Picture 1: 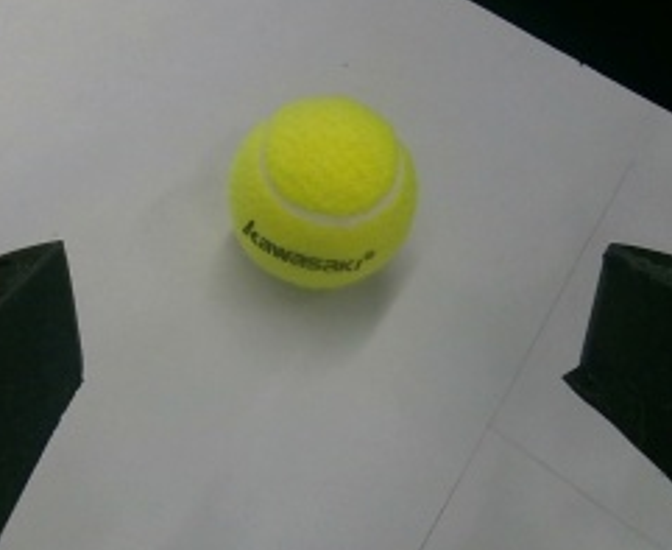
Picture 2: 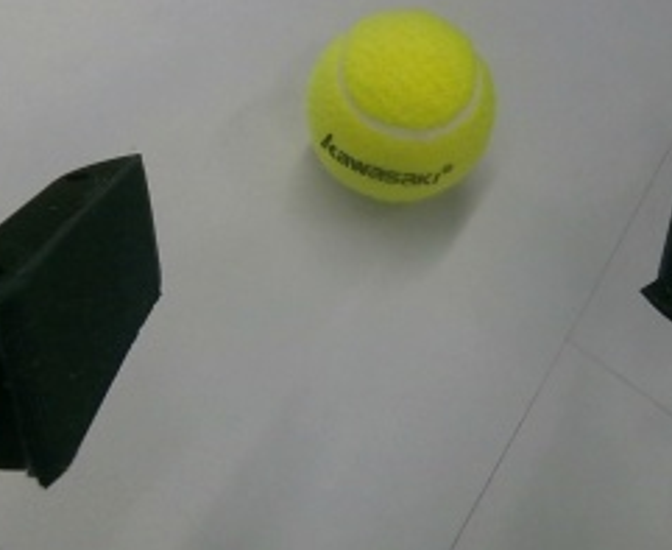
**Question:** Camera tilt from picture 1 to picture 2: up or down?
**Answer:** down

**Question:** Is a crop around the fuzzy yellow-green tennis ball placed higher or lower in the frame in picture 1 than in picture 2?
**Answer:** lower

